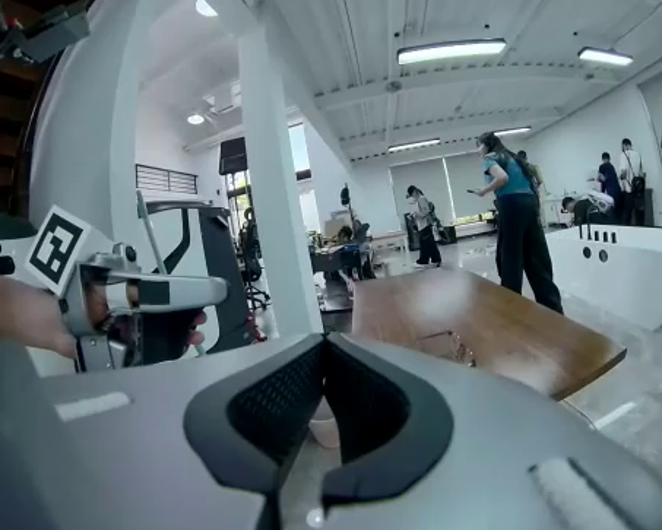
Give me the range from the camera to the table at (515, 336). 47 cm
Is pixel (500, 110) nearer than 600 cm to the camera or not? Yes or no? Yes
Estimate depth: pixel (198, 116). 493 cm
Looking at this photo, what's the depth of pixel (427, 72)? 203 cm
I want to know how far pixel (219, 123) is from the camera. 526 cm
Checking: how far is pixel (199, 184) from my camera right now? 697 cm
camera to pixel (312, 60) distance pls 174 cm
